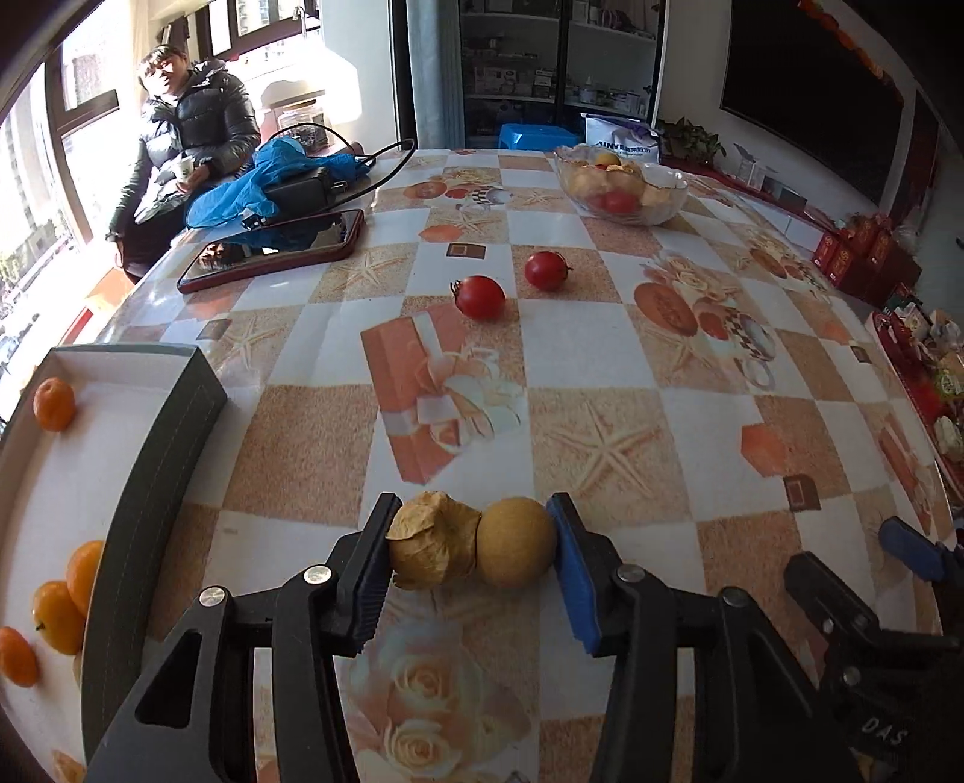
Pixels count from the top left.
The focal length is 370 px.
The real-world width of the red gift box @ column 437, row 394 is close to 6 centimetres.
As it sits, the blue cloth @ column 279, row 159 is 7 centimetres tall.
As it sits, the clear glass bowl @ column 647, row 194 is 5 centimetres tall.
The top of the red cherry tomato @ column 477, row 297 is 2 centimetres above the table.
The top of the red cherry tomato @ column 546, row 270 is 2 centimetres above the table.
